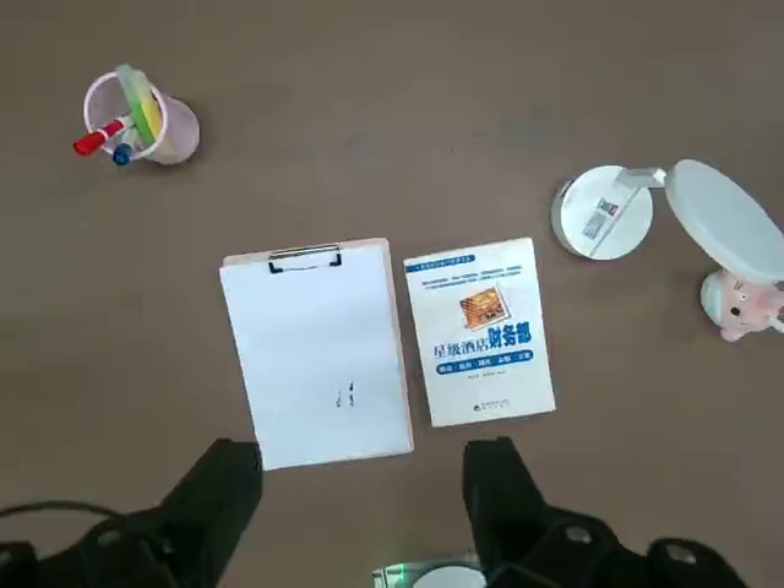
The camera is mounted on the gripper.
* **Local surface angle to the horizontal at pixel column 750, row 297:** 49 deg
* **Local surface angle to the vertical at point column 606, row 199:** 86 deg
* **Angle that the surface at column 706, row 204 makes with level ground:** 49 deg
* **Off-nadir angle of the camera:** 10 deg
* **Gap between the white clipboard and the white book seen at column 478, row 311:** 18 millimeters
